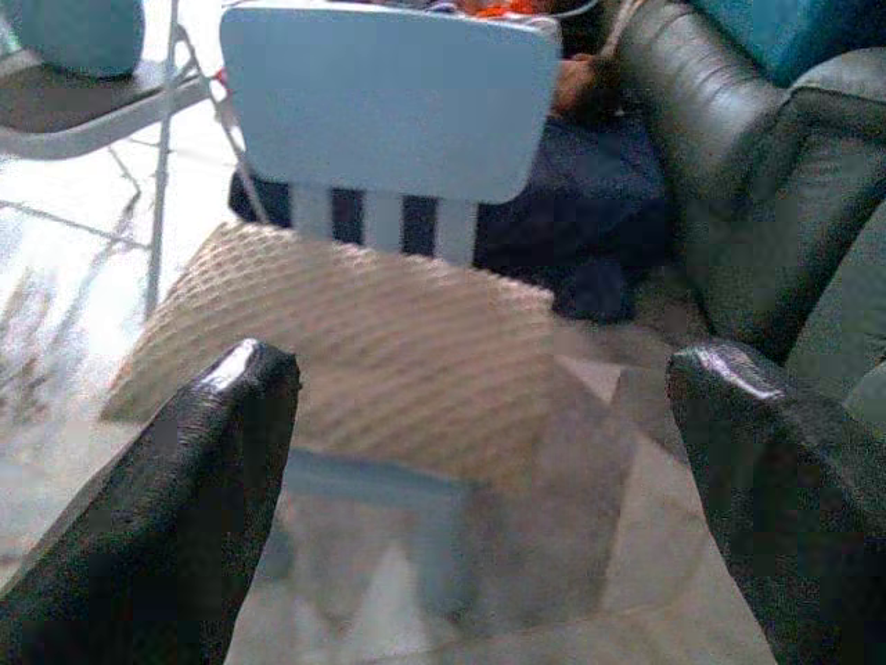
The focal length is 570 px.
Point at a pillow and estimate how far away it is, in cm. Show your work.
Location: (425, 359)
Endpoints: (152, 316), (547, 385)
Size in pixels = √((547 − 152)² + (385 − 316)²) = 401 px
Actual size ≈ 40.7 cm
Depth = focal length × actual size ÷ size in pixels = 570 × 40.7 ÷ 401 = 57.9 cm
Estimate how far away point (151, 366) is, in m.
0.534
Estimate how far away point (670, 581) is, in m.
0.802
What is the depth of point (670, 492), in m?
0.892
